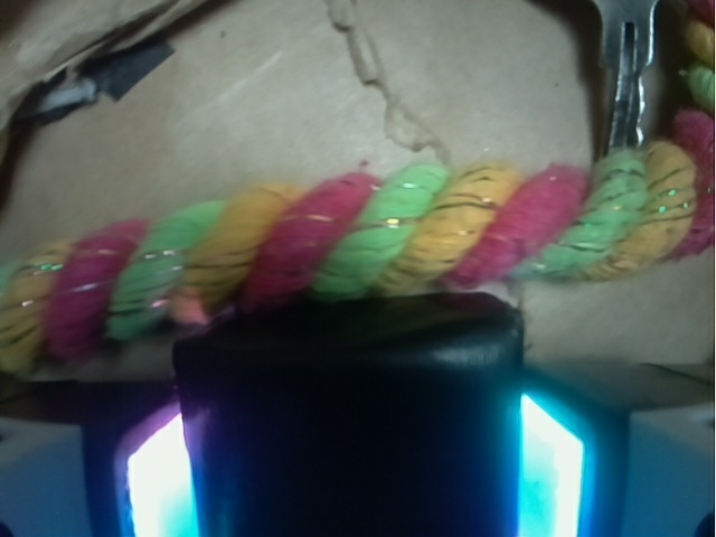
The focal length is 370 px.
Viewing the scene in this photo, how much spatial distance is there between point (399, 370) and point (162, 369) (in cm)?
4.2

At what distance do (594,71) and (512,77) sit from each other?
0.02 metres

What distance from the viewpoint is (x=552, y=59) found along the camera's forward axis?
0.198 ft

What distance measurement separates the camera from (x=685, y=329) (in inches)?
2.42

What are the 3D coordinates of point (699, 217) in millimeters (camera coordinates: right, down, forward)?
(50, -8, 46)

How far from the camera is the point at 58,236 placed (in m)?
0.06

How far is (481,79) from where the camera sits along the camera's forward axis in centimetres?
6.0

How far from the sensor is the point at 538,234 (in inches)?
1.92

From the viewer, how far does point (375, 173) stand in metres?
0.06

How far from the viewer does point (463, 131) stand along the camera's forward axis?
0.199 feet

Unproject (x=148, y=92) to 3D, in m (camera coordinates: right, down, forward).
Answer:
(-0.032, -0.030, 0.059)

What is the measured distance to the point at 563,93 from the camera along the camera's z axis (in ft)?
0.20

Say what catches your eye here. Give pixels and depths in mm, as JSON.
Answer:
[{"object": "box", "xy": [349, 425], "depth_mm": 46}]

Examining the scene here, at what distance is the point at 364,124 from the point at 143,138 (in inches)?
1.44
